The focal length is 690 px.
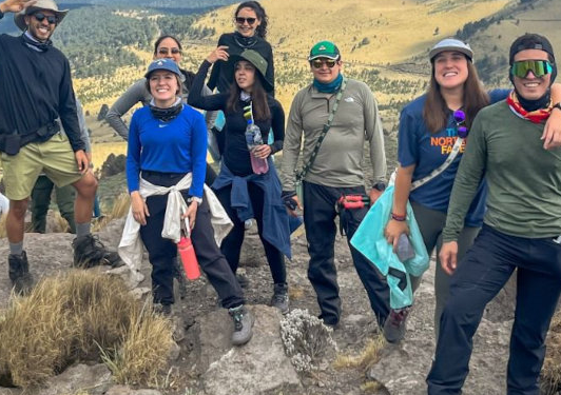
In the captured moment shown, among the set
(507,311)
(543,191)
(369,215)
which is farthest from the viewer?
(507,311)

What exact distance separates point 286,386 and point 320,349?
62 cm

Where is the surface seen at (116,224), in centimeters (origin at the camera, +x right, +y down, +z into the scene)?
(-204, 32, 879)

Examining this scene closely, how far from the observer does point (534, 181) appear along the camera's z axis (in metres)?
3.96

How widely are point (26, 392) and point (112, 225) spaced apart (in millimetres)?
3453

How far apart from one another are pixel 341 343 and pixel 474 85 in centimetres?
275

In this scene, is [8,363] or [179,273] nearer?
[8,363]

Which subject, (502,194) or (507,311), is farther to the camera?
(507,311)

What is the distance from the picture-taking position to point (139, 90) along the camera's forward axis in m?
6.24

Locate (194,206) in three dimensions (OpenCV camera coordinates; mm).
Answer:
(-671, 60, 5493)

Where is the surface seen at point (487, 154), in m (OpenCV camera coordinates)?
(1.24, -0.26, 4.08)

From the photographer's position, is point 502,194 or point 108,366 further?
point 108,366

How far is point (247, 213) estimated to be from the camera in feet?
20.3

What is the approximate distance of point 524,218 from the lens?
13.0 ft

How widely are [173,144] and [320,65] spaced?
1310 mm

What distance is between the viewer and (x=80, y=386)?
5.55 m

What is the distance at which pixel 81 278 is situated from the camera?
6.23 metres

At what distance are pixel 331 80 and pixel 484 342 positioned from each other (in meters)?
2.53

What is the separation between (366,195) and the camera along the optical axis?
5.59 metres

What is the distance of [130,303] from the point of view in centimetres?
605

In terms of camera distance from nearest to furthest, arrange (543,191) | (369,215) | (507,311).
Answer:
(543,191)
(369,215)
(507,311)

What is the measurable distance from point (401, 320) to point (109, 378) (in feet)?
7.64

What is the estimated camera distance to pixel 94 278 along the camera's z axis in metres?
6.26
